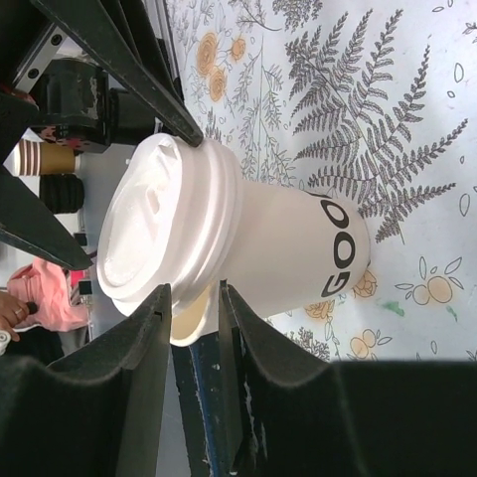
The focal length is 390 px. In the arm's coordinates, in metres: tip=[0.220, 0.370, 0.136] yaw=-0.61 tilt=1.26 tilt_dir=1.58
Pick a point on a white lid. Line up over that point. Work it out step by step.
White lid: pixel (170, 226)
Where the gripper would land: (198, 292)
Offset right in the image: about -0.003 m
Offset up in the image: about 0.026 m
Image right, in the arm's axes = (cos(yaw), sin(yaw)) = (cos(-0.61), sin(-0.61)) = (0.820, -0.573)
Image up, in the arm's axes = (-sin(yaw), cos(yaw)) = (0.573, 0.820)
Move = offset right * image right + offset up * image up = -0.003 * (0.820, -0.573) + 0.026 * (0.573, 0.820) = (0.012, 0.023) m
Goal = tip + move = (0.220, 0.370) + (0.012, 0.023) = (0.232, 0.393) m
Distance to move = sqrt(0.012^2 + 0.023^2) = 0.026 m
Lined up before moving (within 0.02 m)? 0.026 >= 0.02, so no
